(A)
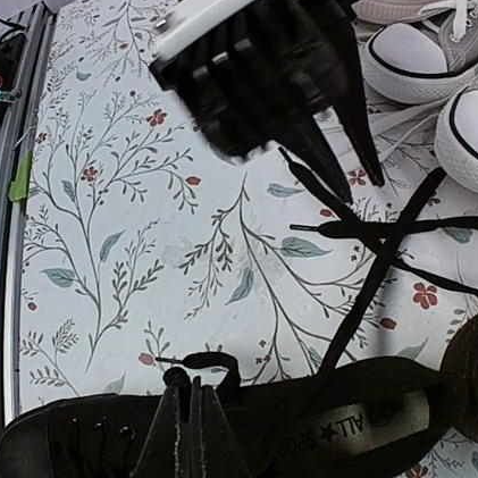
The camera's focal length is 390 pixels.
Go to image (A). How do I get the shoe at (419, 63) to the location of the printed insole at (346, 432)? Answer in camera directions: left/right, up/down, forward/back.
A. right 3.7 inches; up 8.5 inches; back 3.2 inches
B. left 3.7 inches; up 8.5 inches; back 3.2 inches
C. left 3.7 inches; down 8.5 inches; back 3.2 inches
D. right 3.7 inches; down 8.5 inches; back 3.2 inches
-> C
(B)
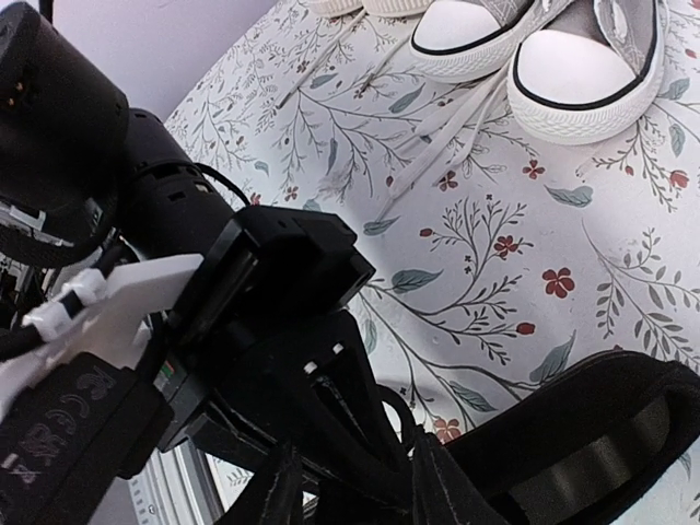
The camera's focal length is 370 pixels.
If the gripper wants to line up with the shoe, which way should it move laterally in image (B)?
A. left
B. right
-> B
